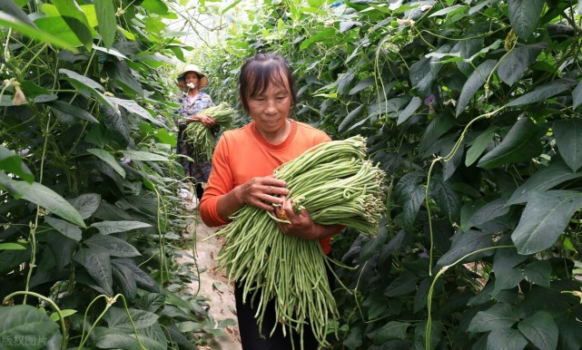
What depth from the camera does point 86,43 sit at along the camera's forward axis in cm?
68

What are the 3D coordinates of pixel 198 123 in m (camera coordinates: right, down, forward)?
(-0.70, -0.39, 4.04)

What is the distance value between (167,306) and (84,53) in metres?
0.80

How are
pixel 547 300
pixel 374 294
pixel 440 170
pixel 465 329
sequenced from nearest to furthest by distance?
pixel 547 300 < pixel 465 329 < pixel 440 170 < pixel 374 294

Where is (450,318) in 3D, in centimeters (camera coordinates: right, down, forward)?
(50, 45, 166)

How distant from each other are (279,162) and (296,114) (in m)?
1.73

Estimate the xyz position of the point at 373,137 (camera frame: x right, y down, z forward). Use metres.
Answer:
(0.30, -0.14, 1.96)

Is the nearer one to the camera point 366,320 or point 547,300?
point 547,300

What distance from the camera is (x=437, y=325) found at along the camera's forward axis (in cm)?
148

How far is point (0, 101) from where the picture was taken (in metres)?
0.84

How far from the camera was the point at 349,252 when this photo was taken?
2006 mm

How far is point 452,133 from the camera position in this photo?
1403 mm

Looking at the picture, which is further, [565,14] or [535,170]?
[535,170]

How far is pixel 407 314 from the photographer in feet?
6.15

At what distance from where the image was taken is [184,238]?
3.52 m

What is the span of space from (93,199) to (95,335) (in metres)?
0.29

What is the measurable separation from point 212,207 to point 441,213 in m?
0.75

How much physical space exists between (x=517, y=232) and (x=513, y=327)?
257mm

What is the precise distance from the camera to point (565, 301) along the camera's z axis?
1.07m

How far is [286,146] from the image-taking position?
63.0 inches

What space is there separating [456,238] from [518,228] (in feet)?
1.05

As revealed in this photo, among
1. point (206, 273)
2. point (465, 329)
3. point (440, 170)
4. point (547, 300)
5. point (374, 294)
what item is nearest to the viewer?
point (547, 300)
